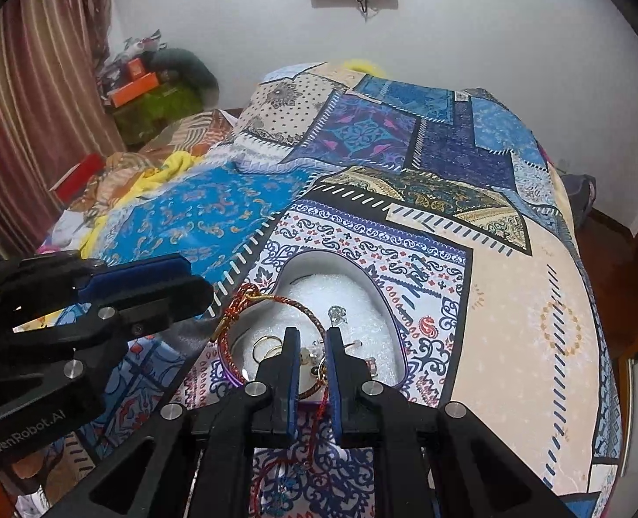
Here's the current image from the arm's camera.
farther item, the surface at [515, 232] vs the surface at [141, 288]: The surface at [515, 232].
the surface at [351, 188] → the surface at [255, 210] length: 102 millimetres.
z offset the surface at [346, 67] from the surface at [355, 376]: 1038 millimetres.
the surface at [130, 183] depth (from camera): 691 millimetres.
the surface at [355, 376] / the surface at [141, 288] distance: 88 millimetres.
depth to the surface at [351, 188]: 264 millimetres.
the surface at [255, 210] camera distance: 278 millimetres.
